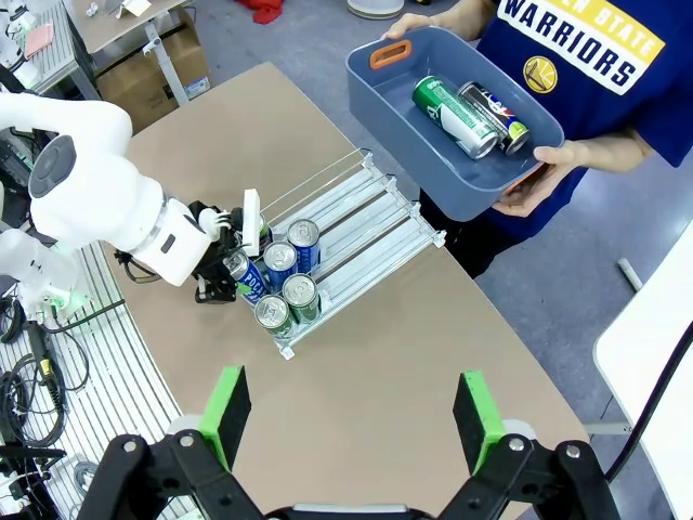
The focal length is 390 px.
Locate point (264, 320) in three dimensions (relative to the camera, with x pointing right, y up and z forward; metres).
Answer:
(-0.119, -0.074, 0.563)

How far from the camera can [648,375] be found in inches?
26.06

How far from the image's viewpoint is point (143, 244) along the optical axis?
388mm

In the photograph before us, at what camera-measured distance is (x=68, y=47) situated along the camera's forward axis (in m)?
1.263

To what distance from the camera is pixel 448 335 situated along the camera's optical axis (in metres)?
0.696

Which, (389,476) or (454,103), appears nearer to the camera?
(454,103)

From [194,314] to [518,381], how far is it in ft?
2.066

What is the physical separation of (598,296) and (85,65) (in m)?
2.867

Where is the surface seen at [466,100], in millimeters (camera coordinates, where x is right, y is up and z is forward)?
(178, 250, 519)

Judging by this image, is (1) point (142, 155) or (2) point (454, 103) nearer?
(2) point (454, 103)

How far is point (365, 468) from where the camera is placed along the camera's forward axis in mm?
617

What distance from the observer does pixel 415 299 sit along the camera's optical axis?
718mm

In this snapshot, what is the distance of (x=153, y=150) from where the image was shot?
0.845 metres

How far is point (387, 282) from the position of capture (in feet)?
2.393

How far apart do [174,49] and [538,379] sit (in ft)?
6.984

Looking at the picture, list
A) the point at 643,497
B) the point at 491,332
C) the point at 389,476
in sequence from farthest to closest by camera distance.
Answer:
the point at 643,497 > the point at 491,332 > the point at 389,476

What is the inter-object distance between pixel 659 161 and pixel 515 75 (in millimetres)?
2339
